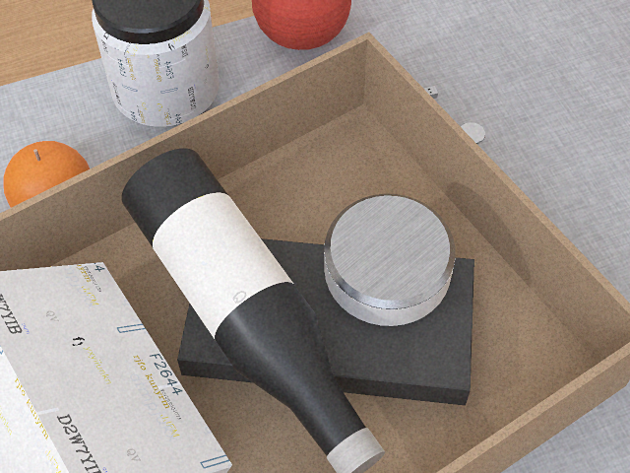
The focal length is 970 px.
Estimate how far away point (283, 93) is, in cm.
70.3
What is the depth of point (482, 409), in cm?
63.2
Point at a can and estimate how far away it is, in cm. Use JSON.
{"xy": [389, 259], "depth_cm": 62.2}
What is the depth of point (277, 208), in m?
0.72
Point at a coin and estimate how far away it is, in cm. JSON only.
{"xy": [474, 131], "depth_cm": 76.0}
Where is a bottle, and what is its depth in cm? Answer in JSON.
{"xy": [246, 300], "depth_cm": 57.9}
